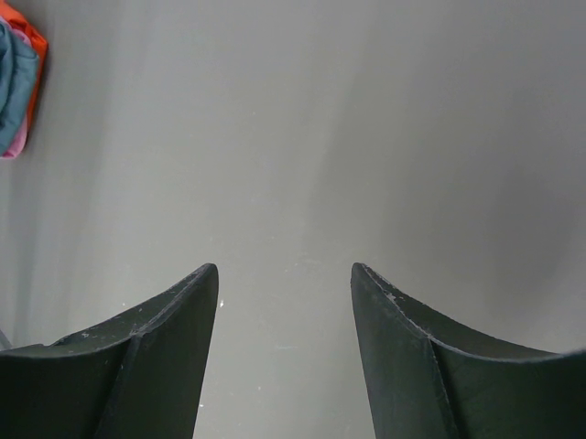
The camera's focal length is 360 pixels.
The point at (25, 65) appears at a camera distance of 18 inches.
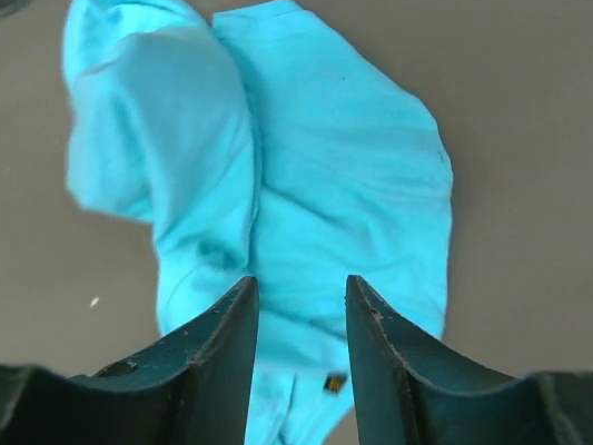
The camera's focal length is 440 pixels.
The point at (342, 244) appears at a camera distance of 14 inches.
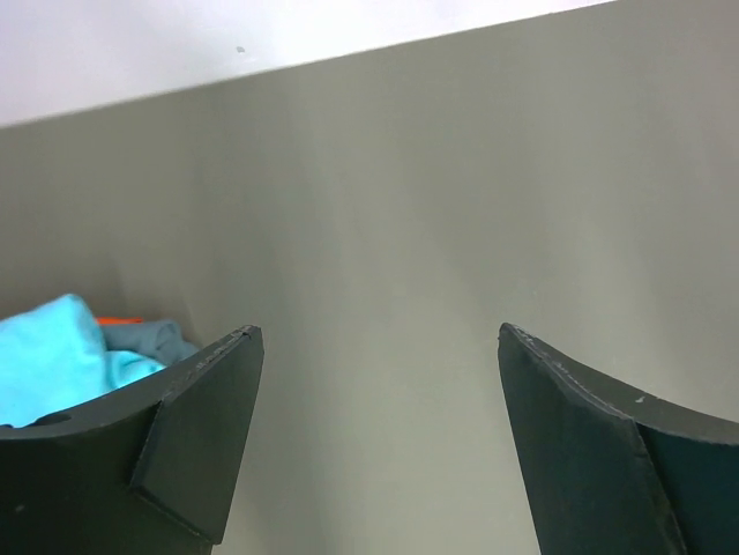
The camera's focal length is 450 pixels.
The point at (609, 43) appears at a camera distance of 18 inches.
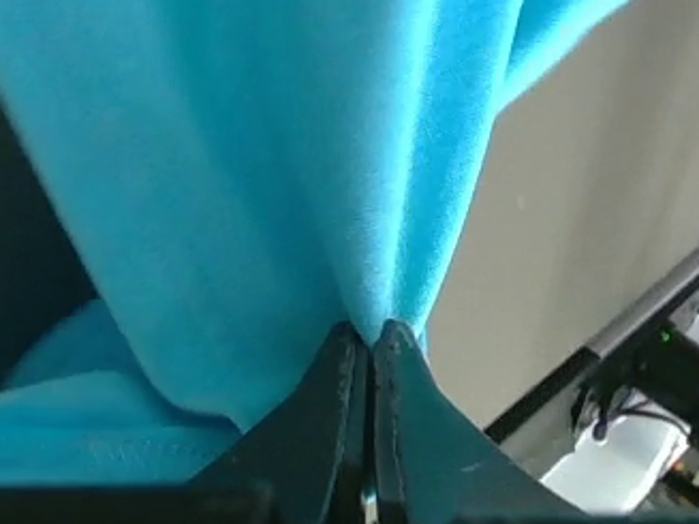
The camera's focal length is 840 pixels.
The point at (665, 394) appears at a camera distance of 26 inches.
